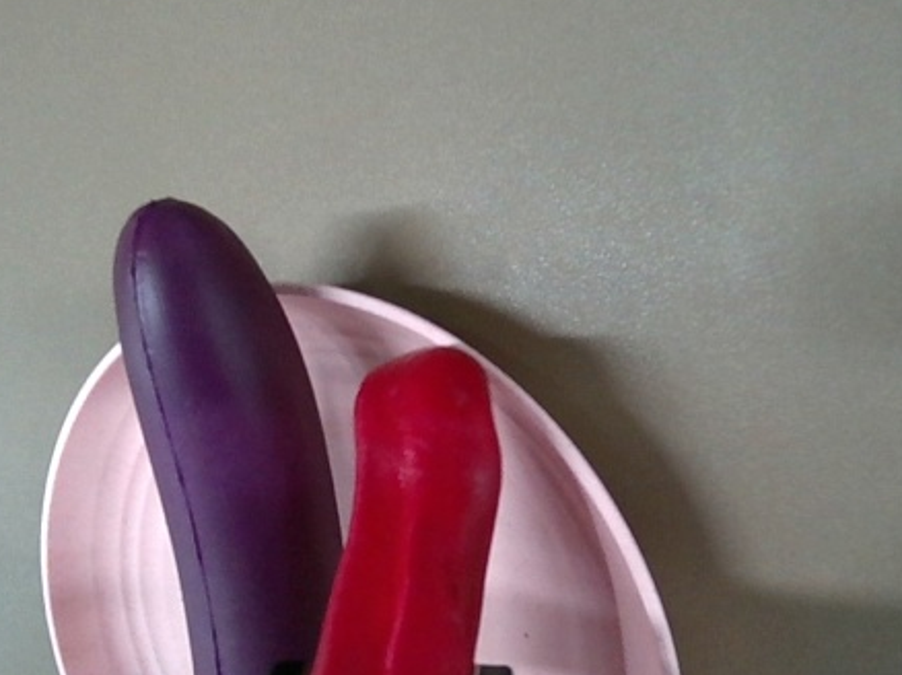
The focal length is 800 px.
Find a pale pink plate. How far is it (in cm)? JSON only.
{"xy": [571, 614], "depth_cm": 18.8}
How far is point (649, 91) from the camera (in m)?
0.167
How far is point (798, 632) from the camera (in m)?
0.175
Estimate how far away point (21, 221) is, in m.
0.265
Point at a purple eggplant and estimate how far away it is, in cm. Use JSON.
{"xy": [215, 363], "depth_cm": 16.0}
